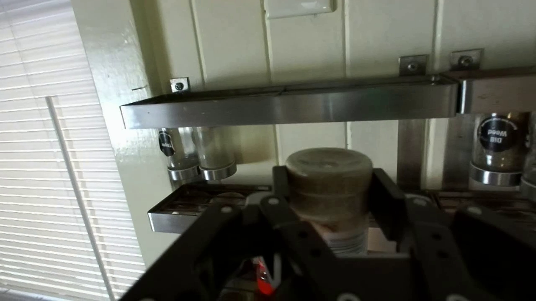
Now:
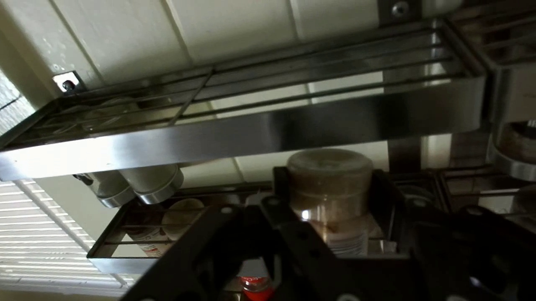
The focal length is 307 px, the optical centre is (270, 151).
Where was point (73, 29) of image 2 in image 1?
[201, 50]
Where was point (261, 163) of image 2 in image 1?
hidden
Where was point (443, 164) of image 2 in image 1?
[437, 187]
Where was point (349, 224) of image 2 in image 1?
moved
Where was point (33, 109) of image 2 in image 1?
[150, 96]
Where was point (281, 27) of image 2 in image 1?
[335, 69]
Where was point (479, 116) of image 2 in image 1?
[455, 110]
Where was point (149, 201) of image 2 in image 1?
[208, 177]
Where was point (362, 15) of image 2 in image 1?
[387, 66]
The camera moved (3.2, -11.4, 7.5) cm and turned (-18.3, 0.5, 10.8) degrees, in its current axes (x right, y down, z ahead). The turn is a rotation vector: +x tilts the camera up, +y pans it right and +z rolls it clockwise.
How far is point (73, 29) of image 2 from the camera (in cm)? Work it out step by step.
Match in image 1: (201, 50)
Lens distortion: small
Without the rotation = (201, 50) rotated by (18.3, -0.5, -10.8) degrees = (155, -57)
Disparity in y = -57 - 29 = -86 px
Pixels from centre = -57 - 151 = -208 px
Depth = (focal length · move down - pixels from centre · move ahead) / disparity = (307 · (-11.4) - (-208) · 7.5) / (-86) = (-3499.8 - (-1560)) / (-86) = -1939.8 / (-86) = 22.6 cm
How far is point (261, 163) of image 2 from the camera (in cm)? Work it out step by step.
Match in image 1: hidden, so can't triangulate
Depth by eye ≈ 28.4 cm
